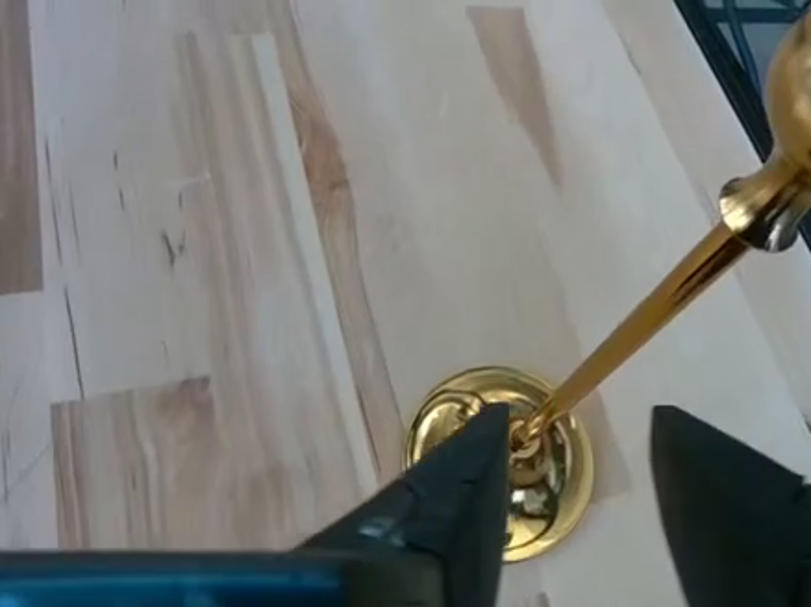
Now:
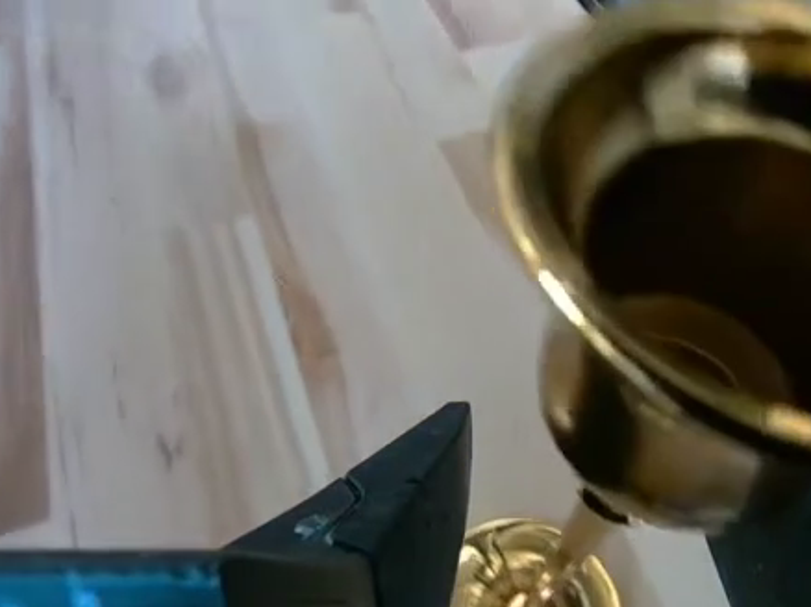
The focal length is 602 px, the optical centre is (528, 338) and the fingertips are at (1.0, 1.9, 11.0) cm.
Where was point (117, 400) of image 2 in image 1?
[118, 190]
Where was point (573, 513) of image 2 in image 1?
[568, 379]
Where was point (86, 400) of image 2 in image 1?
[83, 187]
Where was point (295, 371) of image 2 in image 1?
[305, 195]
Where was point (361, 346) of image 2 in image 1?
[374, 186]
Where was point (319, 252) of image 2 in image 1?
[337, 86]
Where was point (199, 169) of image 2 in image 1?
out of view
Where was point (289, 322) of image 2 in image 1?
[302, 149]
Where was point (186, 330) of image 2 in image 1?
[193, 134]
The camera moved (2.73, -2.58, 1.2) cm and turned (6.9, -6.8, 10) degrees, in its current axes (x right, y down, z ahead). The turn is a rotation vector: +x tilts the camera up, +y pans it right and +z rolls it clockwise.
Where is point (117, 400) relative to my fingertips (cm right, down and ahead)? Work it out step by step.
Match in image 1: (118, 190)
Lens distortion: small
With the camera's turn undone = (118, 190) rotated by (-6.9, 6.8, -10) degrees = (209, 333)
Parallax in x = 209 - 117 = 92 px
Pixels from centre = 209 - 528 = -319 px
Depth = (focal length * move right - pixels from centre * move ahead) / parallax = (602 * 2.73 - (-319) * 1.2) / 92 = (1643.46 - (-382.8)) / 92 = 2026.26 / 92 = 22.0 cm
Right of the camera: about -15.2 cm
Down from the camera: about 2.3 cm
From the fingertips = (right, down, depth) - fingertips = (-15.2, 2.3, 22.0) - (1.0, 1.9, 11.0) = (-16.2, 0.4, 11.0) cm
Between the fingers? no
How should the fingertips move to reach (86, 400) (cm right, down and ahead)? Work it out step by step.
Match in image 1: (83, 187)
Lens distortion: small
With the camera's turn undone = (83, 187) rotated by (-6.9, 6.8, -10) degrees = (179, 336)
Parallax in x = 179 - 86 = 93 px
Pixels from centre = 179 - 528 = -349 px
Depth = (focal length * move right - pixels from centre * move ahead) / parallax = (602 * 2.73 - (-349) * 1.2) / 93 = (1643.46 - (-418.8)) / 93 = 2062.26 / 93 = 22.2 cm
Right of the camera: about -16.5 cm
Down from the camera: about 2.3 cm
From the fingertips = (right, down, depth) - fingertips = (-16.5, 2.3, 22.2) - (1.0, 1.9, 11.0) = (-17.5, 0.4, 11.2) cm
Between the fingers? no
